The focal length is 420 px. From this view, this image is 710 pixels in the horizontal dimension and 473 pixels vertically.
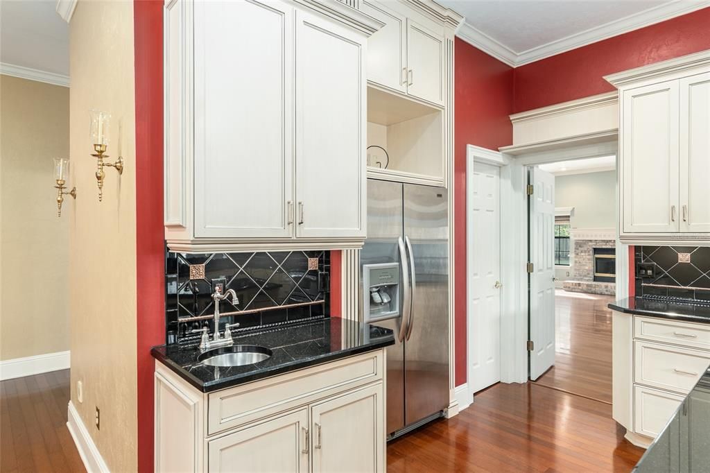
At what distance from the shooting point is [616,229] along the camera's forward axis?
3104mm

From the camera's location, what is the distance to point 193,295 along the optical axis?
2102 mm

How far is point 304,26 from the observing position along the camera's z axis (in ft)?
6.75

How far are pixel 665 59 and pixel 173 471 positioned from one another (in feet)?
13.6

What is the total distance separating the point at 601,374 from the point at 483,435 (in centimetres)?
198

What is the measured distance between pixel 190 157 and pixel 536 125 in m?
3.28

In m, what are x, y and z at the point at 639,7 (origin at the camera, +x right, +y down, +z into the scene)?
(2.16, -1.74, 3.18)

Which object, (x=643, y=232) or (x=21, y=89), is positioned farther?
(x=21, y=89)

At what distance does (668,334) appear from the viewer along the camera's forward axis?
2660 millimetres

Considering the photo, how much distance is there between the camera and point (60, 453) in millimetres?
2721

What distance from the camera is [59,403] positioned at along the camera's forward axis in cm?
352

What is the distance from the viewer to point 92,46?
2.54m

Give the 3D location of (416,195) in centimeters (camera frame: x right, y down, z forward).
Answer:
(44, -29, 299)

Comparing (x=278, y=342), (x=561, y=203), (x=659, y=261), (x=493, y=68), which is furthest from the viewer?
(x=561, y=203)

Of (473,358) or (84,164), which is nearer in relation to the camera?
(84,164)

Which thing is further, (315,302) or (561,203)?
(561,203)

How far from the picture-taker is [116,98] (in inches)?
84.2

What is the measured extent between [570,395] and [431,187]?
2272mm

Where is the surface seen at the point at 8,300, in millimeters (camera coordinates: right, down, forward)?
(-3473, 643, 4207)

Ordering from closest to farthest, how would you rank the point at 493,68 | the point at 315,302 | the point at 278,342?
the point at 278,342, the point at 315,302, the point at 493,68

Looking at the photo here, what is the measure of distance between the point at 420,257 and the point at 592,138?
1.79m

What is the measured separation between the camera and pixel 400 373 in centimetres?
285

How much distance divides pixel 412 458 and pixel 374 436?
74cm
